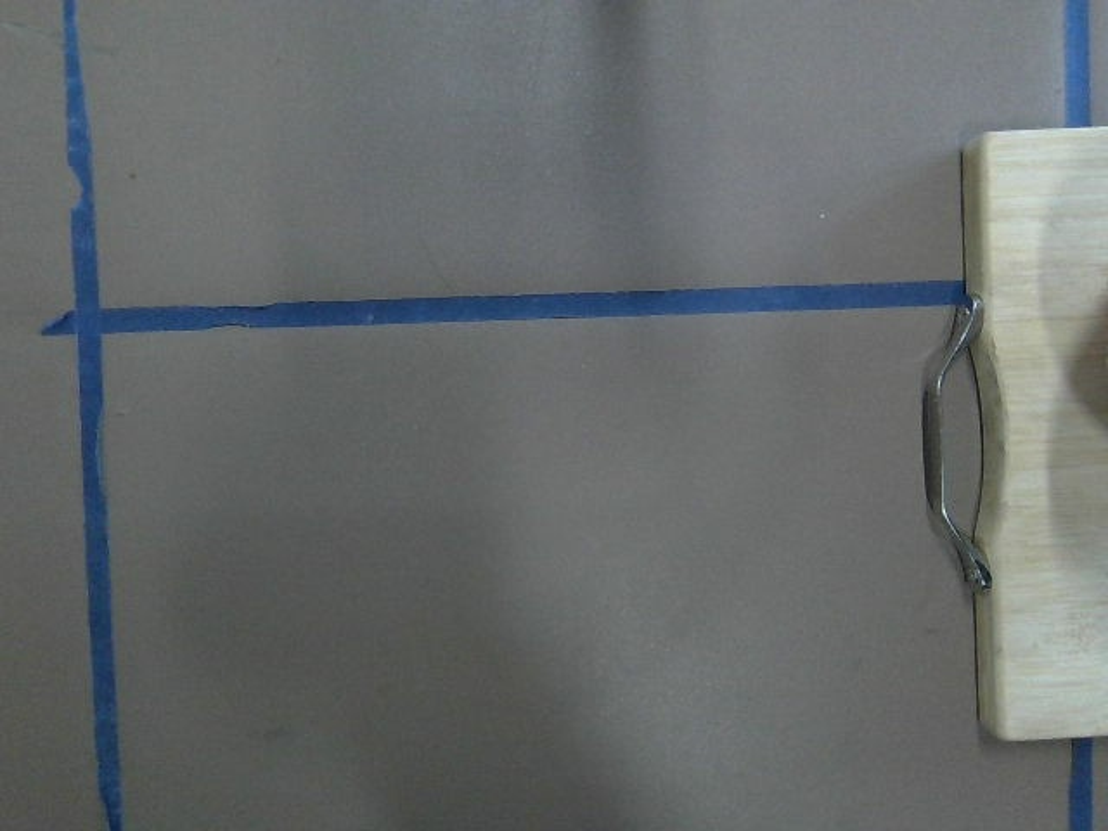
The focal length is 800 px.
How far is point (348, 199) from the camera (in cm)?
32.2
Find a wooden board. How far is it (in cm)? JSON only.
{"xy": [1036, 182], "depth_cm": 30.8}
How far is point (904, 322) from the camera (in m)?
0.325
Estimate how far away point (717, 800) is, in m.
0.332
